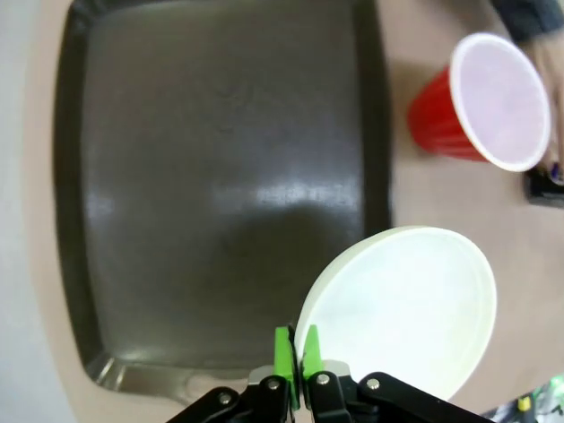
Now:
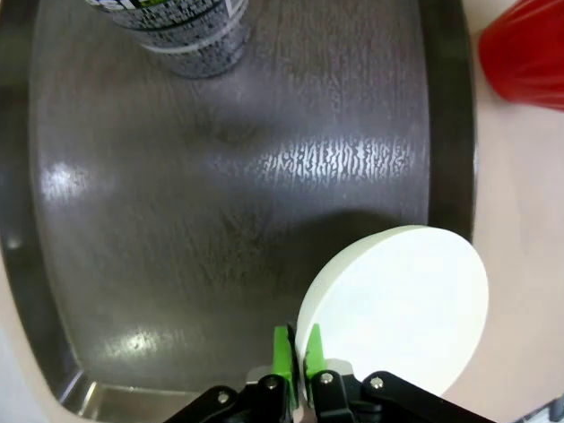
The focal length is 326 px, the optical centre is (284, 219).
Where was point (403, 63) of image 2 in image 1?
[346, 133]
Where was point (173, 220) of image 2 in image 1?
[188, 239]
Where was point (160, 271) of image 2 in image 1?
[177, 274]
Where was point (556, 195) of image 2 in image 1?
[481, 223]
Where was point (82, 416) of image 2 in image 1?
[105, 386]
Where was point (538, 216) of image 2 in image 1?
hidden
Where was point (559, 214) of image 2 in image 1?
[486, 238]
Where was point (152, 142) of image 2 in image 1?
[176, 186]
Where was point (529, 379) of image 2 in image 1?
[476, 379]
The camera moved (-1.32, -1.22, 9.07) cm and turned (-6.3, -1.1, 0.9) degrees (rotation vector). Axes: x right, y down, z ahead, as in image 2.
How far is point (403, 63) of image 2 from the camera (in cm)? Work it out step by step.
Match in image 1: (346, 133)
Lens distortion: too large to triangulate
Estimated depth ≈ 16.8 cm
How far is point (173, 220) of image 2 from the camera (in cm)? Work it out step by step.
Match in image 1: (188, 239)
Lens distortion: small
Corrected for the turn = (188, 239) rotated by (6.3, 1.1, -0.9) degrees = (195, 205)
Parallax in x = 195 − 173 = 22 px
Pixels from centre = 195 − 284 = -89 px
Depth = (focal length × move right − pixels from centre × move ahead) / parallax = (326 × (-1.32) − (-89) × 9.07) / 22 = (-430.32 − (-807.23)) / 22 = 376.91 / 22 = 17.1 cm
